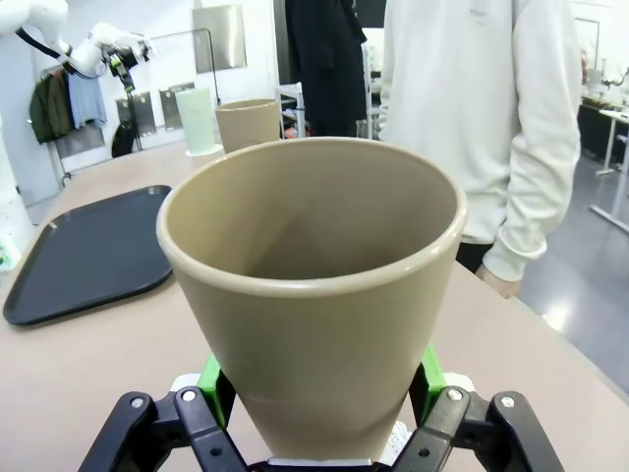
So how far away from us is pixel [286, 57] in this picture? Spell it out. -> four hundred four centimetres
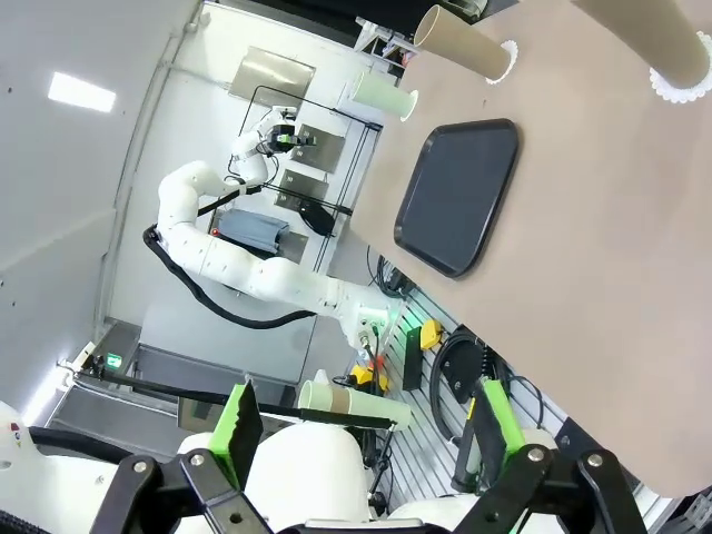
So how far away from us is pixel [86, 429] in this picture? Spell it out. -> two hundred seventy-one centimetres
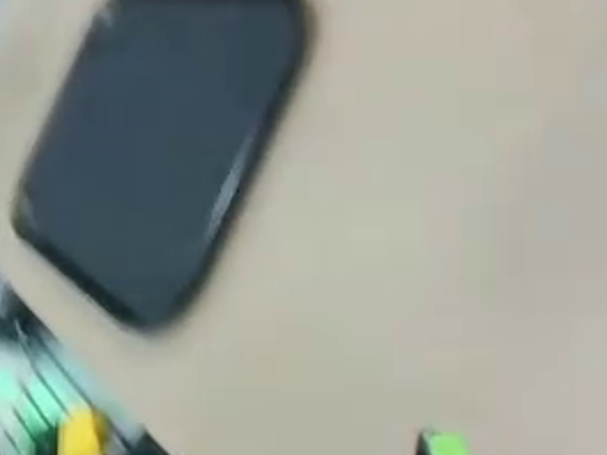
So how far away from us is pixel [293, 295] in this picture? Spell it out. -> forty-eight centimetres
